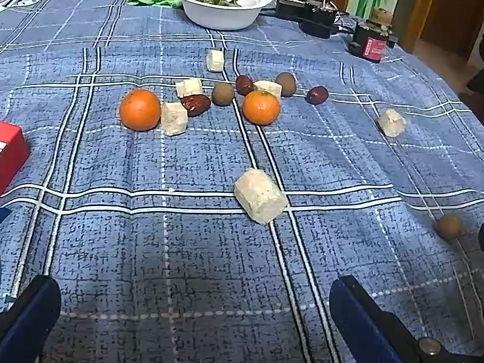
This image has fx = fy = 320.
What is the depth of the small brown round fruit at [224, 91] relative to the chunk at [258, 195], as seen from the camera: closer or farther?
farther
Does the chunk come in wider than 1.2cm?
yes
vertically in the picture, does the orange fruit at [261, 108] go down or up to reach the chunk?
down
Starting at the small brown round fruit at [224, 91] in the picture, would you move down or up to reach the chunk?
down
